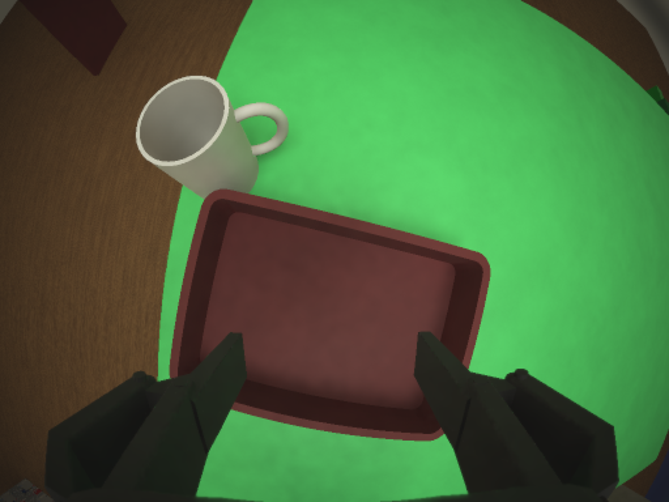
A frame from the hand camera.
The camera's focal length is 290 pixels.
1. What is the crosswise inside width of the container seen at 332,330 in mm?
155
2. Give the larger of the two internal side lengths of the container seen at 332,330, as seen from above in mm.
228
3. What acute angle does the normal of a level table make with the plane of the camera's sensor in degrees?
84
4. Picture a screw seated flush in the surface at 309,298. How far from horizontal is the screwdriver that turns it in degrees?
90
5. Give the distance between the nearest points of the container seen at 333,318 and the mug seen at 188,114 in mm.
4
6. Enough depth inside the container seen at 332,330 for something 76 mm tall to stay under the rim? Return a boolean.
false
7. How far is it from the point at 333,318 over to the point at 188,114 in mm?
221
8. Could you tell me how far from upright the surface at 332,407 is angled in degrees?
0
